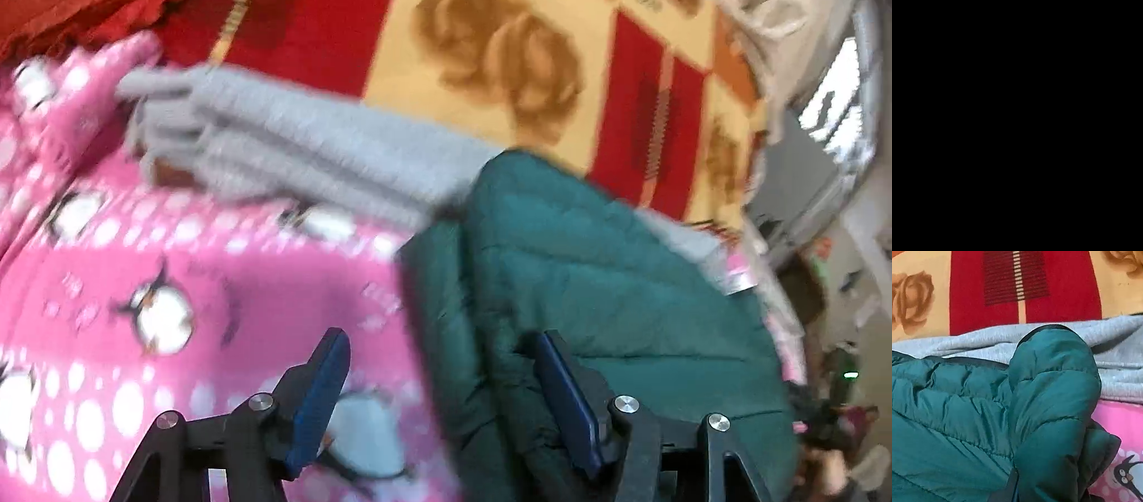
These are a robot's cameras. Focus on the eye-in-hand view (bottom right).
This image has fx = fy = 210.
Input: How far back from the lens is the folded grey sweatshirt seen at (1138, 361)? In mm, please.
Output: The estimated depth of the folded grey sweatshirt seen at (1138, 361) from the camera is 262 millimetres.
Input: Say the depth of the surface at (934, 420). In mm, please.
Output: The surface at (934, 420) is at a depth of 182 millimetres.
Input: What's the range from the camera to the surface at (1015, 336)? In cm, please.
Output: The z-distance from the camera to the surface at (1015, 336) is 32.9 centimetres.
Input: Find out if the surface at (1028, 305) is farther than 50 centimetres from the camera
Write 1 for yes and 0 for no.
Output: 0
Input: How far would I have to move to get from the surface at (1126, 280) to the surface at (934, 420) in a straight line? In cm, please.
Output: The segment joining the surface at (1126, 280) and the surface at (934, 420) has a length of 36.5 centimetres.
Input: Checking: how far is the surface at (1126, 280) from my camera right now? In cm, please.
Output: Along the camera's viewing axis, the surface at (1126, 280) is 32.0 centimetres out.
